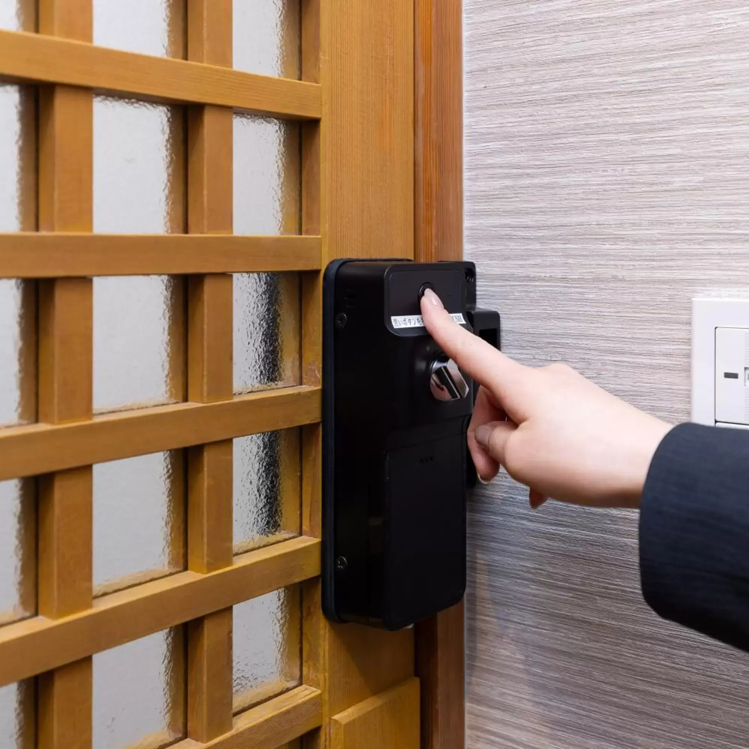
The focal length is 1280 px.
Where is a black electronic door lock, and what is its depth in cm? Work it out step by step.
Pixel: (394, 442)
Edge pixels: (390, 628), (397, 261)
Apparent size = sqrt((397 - 390)^2 + (628 - 261)^2) = 367 px
True size ≈ 18.3 cm
Depth = focal length * true size / apparent size = 1280 * 18.3 / 367 = 63.8 cm
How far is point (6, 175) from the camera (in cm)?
52.5
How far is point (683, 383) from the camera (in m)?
0.651
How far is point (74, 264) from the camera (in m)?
0.527
